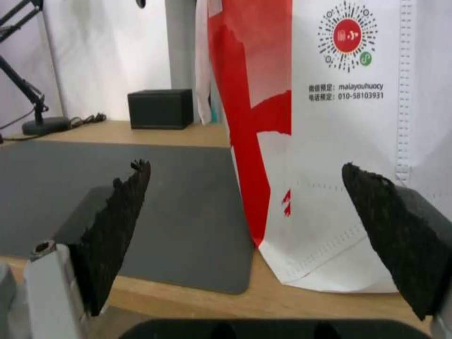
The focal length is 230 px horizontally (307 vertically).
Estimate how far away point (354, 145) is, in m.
0.211
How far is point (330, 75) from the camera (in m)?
0.205
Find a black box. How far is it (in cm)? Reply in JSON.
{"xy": [164, 108], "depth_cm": 78.0}
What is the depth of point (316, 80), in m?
0.207
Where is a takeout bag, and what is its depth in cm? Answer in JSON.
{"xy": [328, 84], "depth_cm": 20.6}
